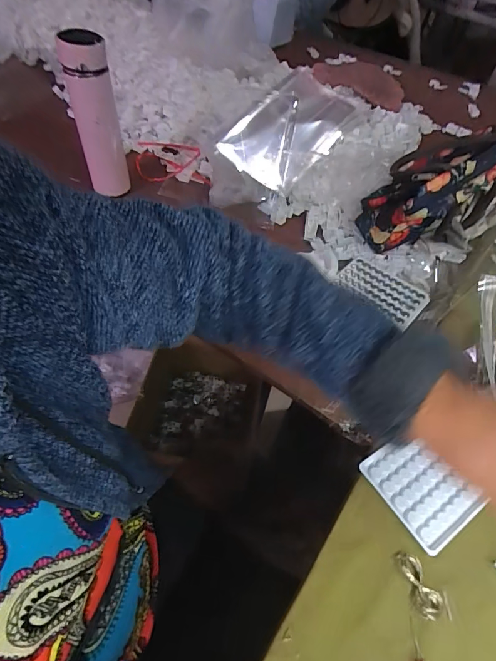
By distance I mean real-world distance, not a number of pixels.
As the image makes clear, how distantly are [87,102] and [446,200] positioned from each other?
528 mm

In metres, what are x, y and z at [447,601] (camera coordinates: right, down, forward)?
(0.166, 0.225, 0.321)

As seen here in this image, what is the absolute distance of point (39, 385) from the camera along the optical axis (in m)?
0.26

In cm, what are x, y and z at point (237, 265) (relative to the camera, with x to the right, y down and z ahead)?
(-0.9, -5.5, 32.5)

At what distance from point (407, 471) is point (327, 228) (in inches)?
16.21

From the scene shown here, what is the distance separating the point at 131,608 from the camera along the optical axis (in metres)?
0.39

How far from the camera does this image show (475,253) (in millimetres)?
601

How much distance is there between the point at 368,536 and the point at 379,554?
0.02 metres

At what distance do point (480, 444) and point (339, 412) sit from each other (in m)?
0.24

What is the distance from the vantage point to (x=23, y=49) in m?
1.04

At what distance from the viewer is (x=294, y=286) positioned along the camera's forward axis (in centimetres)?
31.0

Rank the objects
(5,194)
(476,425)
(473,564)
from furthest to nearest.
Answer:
(473,564) → (476,425) → (5,194)

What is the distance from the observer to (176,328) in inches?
12.53

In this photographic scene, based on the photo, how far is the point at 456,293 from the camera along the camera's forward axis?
0.54 meters

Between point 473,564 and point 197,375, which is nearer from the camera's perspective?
point 473,564

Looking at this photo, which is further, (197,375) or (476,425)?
(197,375)

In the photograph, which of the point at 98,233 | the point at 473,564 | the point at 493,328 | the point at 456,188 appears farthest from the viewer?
the point at 456,188

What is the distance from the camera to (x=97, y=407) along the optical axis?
33.6cm

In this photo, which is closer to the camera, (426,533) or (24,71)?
(426,533)

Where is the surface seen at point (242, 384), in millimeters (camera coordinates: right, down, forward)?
(-16, 166, 1185)

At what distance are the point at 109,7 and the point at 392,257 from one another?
1.04 meters

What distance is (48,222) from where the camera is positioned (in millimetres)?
217

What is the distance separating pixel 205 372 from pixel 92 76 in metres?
0.80
